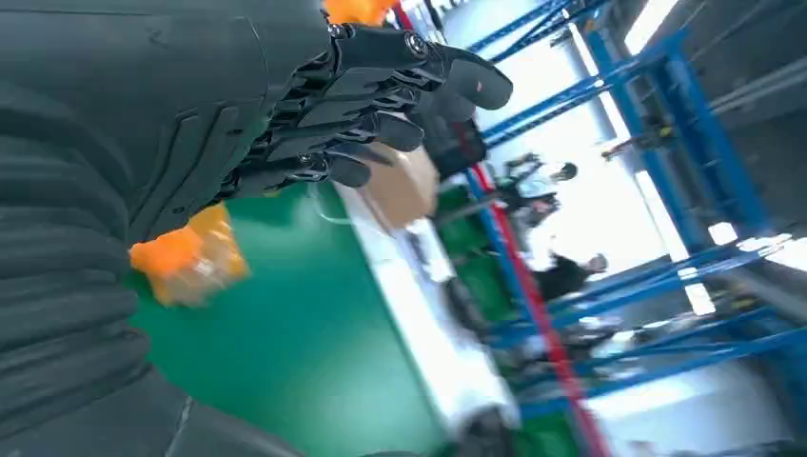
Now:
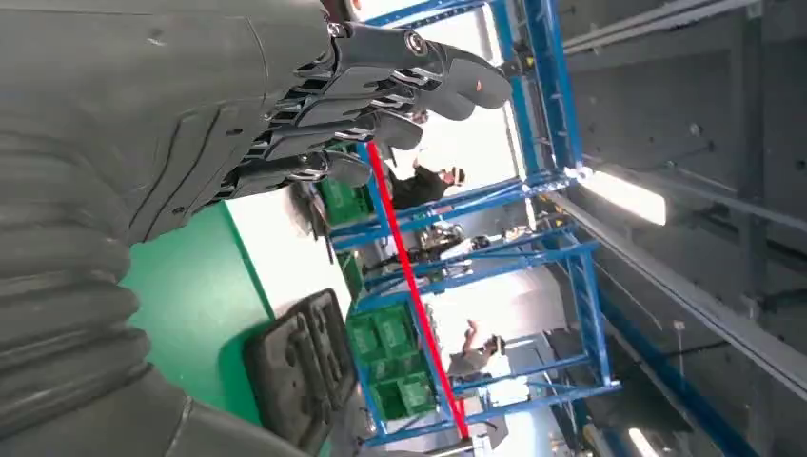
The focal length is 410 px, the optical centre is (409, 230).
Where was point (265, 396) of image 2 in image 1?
out of view
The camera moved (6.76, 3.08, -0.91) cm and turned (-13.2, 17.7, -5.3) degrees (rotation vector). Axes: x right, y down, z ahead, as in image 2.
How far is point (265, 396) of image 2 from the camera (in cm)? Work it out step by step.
Match in image 1: out of view, so can't triangulate
Depth by eye ≈ 67.4 cm
